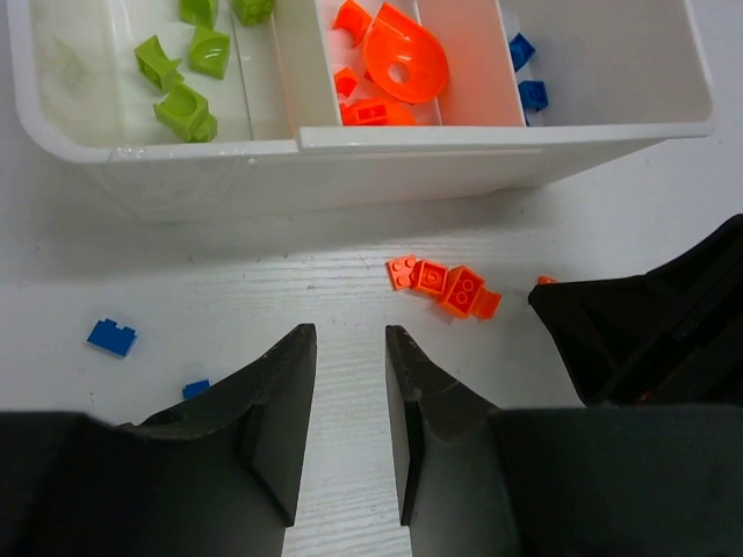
If the camera image were mistakenly flipped horizontally, would the blue lego @ (117, 341) appear to the left or right of the gripper?
Answer:
right
From the viewpoint of someone looking out from the camera, is the blue lego @ (117, 341) on their left or right?
Answer:
left
